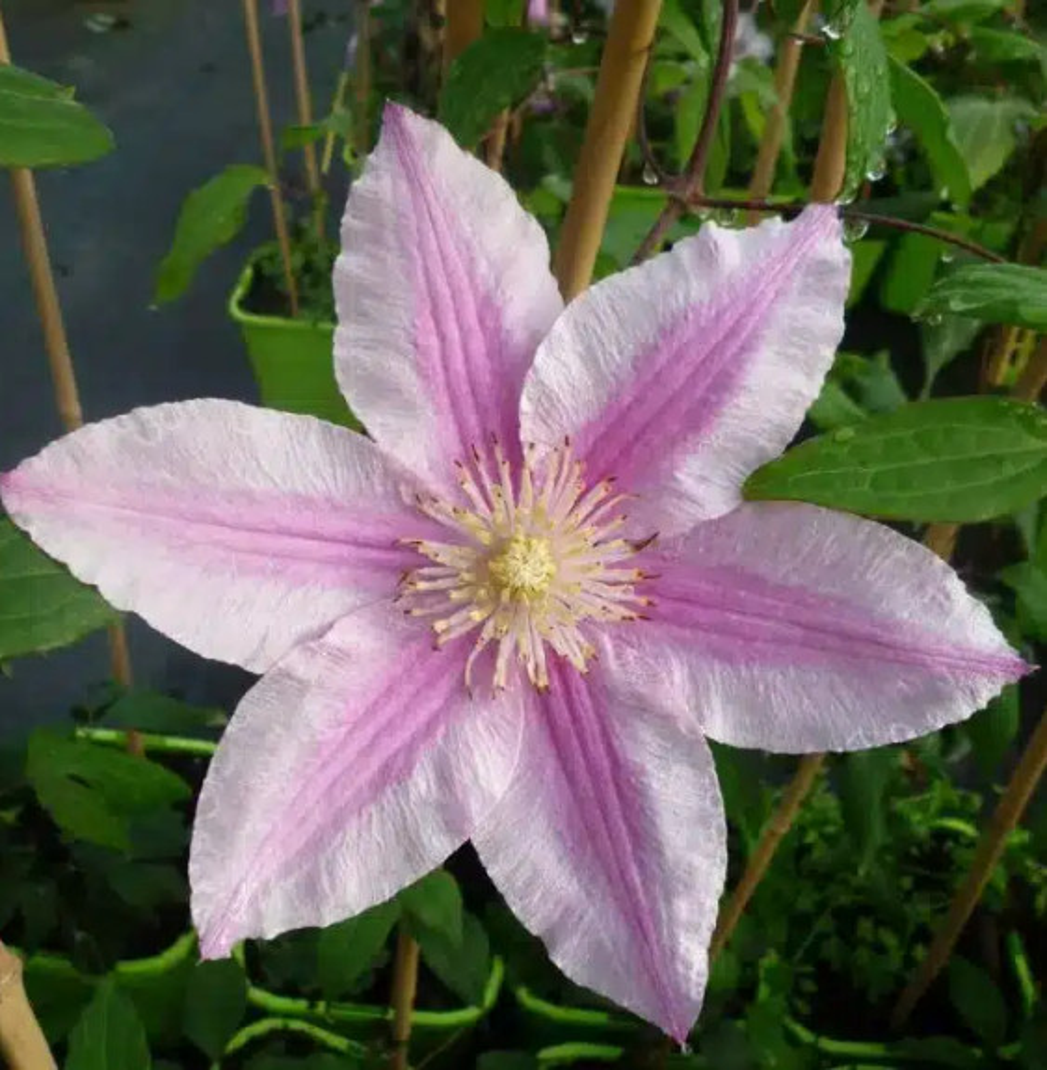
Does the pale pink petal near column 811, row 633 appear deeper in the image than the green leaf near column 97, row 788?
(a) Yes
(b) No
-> b
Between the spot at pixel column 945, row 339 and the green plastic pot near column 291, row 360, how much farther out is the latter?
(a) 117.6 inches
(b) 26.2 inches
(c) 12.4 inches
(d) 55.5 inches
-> c
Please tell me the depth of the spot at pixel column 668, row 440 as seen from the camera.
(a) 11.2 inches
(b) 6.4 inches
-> a
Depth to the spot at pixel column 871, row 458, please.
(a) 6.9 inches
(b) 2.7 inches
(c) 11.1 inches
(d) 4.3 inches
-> c
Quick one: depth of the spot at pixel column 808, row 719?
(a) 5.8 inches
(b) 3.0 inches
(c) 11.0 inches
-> c
